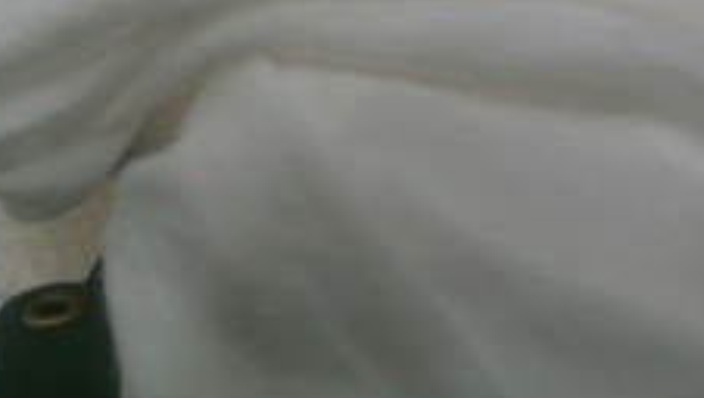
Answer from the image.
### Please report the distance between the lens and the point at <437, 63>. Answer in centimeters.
7.0 cm.

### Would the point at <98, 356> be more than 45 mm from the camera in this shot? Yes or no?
Yes.

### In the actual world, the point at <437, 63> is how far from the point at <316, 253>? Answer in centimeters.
2.3 cm.

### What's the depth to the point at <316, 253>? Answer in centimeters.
6.7 cm.

